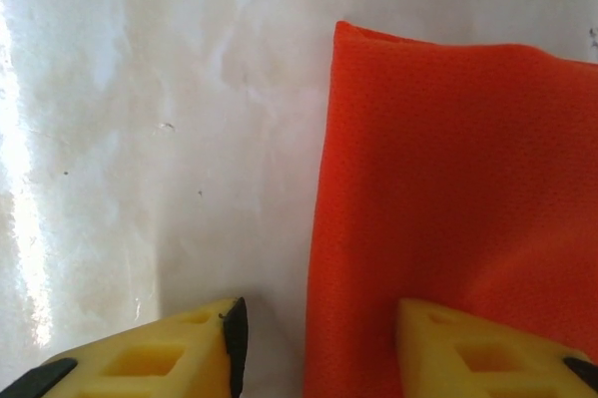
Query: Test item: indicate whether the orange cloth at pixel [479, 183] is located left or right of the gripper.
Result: right
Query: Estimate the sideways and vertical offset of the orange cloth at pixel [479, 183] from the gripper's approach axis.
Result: right: 3.7 cm and up: 2.9 cm
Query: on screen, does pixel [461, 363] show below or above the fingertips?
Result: below
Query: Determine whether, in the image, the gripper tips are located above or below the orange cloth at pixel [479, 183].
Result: below
